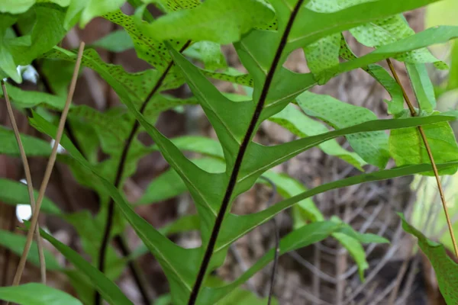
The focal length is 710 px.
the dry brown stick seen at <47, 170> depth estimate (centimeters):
70
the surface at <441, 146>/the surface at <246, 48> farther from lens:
surface at <441, 146>
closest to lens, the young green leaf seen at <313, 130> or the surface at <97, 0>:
surface at <97, 0>
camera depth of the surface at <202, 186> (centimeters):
74
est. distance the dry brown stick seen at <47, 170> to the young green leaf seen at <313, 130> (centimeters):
33
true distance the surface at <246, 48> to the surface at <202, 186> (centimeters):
16
